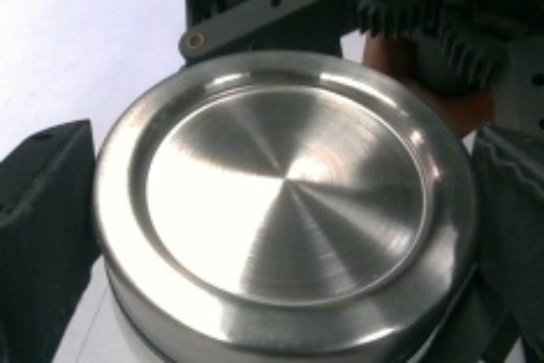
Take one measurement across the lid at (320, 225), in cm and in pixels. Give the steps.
True size ≈ 6.4 cm
Endpoints: (98, 225), (475, 225)
Size in pixels = 475 − 98 = 377 px
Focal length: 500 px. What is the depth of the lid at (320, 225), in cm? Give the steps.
Depth = focal length × true size / size in pixels = 500 × 6.4 / 377 = 8.5 cm
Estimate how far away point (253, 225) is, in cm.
8.5
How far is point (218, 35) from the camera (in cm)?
13.0
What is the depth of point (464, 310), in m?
0.104
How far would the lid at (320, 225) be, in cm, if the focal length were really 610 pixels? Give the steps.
Depth = focal length × true size / size in pixels = 610 × 6.4 / 377 = 10.4 cm
